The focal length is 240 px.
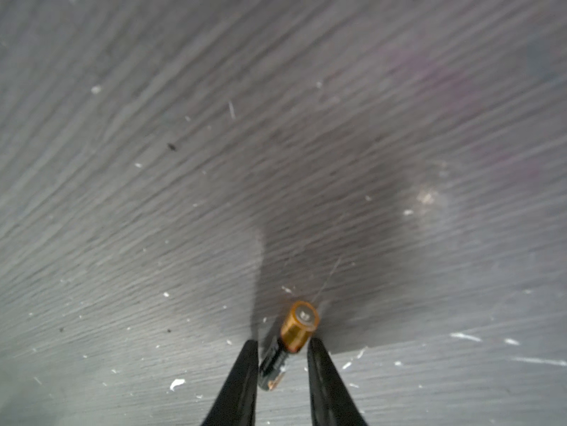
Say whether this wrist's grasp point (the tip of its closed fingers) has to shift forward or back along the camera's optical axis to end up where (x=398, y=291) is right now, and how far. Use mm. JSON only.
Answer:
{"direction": "back", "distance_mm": 18}

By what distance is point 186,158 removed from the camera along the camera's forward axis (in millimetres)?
67

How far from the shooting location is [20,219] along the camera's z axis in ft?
0.29

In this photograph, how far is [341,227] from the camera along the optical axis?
0.225 ft

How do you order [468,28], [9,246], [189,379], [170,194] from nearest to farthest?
1. [468,28]
2. [170,194]
3. [9,246]
4. [189,379]

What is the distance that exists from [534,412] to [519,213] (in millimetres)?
86

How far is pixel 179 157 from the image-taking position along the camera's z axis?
0.221 ft

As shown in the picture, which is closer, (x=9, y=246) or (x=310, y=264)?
(x=310, y=264)

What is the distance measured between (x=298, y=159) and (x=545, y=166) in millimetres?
56

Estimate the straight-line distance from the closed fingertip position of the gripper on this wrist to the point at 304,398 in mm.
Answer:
39

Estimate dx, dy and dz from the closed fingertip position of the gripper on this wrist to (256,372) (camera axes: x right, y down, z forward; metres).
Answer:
(-0.009, 0.000, -0.011)

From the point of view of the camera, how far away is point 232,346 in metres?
0.10

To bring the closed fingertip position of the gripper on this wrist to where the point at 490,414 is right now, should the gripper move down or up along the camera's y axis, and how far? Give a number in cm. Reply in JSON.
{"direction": "down", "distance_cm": 2.4}

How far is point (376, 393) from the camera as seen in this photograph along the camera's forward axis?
0.332 feet

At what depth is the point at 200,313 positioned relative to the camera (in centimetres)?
9.7

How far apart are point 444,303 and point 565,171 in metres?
0.04

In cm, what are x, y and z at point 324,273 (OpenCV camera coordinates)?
(1.3, 1.9, 7.7)

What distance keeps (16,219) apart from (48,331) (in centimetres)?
7.0

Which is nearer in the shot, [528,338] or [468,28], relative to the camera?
[468,28]

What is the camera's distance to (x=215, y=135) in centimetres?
6.3

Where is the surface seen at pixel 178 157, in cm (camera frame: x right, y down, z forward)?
(-3.0, -1.5, 6.7)

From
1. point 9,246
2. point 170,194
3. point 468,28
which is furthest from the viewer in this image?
point 9,246

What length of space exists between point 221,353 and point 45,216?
0.09m

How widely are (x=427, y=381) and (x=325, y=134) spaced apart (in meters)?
0.10

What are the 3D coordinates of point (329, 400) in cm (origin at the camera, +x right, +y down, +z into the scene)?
(1.2, 4.7, 6.3)

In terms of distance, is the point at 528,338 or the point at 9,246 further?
the point at 9,246

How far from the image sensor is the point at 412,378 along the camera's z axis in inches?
3.65
